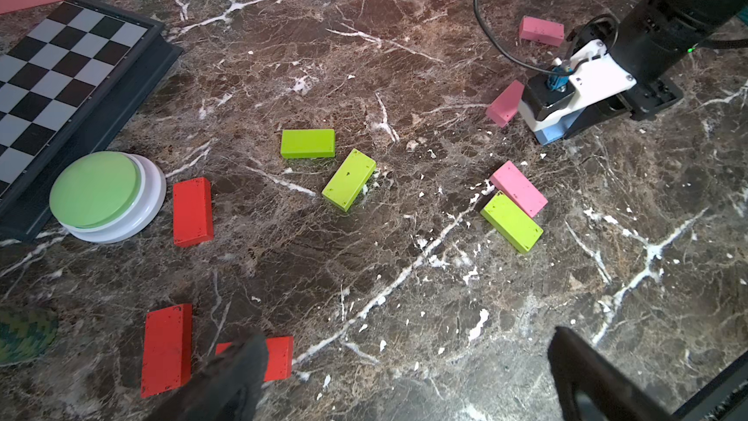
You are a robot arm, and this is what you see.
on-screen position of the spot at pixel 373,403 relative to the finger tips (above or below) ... below
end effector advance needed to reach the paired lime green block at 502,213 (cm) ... 20.1
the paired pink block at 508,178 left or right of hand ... right
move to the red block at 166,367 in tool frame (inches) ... left by 7.8, down by 6.0, forward by 3.4
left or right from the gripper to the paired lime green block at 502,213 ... right
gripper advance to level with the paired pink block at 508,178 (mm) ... 232
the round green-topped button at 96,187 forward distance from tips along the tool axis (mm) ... 177
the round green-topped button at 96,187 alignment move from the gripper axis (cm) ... left by 28.9, down by 4.3
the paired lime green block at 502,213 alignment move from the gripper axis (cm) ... right by 10.3, down by 8.6
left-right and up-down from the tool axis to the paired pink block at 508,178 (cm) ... right by 11.5, down by 6.2
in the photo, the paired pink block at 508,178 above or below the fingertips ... above
